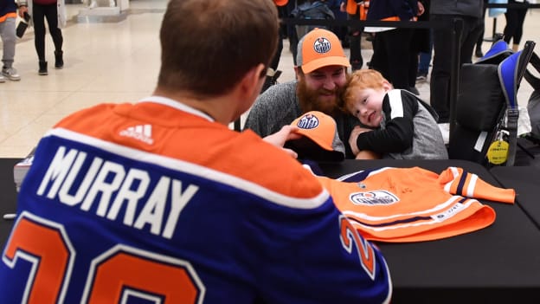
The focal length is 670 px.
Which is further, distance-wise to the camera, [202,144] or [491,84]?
[491,84]

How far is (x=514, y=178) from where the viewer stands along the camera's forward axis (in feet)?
6.67

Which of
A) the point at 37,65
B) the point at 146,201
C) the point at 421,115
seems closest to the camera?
the point at 146,201

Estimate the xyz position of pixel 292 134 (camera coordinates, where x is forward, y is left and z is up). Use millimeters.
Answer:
(2199, -75, 57)

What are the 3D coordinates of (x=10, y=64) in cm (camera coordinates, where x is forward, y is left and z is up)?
(651, 252, 85)

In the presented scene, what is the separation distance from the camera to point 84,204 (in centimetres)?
99

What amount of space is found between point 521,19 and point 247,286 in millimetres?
7280

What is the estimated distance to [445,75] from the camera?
4.80 meters

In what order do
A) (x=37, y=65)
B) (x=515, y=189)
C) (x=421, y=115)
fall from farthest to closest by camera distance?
1. (x=37, y=65)
2. (x=421, y=115)
3. (x=515, y=189)

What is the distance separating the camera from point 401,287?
1379 millimetres

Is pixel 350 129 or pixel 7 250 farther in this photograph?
pixel 350 129

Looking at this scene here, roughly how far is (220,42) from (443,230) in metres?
0.86

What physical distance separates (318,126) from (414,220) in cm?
69

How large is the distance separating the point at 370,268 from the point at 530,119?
2.26 m

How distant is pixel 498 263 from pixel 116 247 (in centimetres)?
90

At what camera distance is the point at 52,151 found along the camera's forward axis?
107 centimetres

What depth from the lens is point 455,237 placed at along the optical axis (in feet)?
5.27

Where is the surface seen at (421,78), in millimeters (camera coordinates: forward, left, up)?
(6527, -1475, 718)

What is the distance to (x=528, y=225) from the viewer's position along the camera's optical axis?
5.52 ft

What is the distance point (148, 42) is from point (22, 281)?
8.33 m

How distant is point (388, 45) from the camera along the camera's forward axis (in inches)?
204

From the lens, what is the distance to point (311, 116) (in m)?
2.31
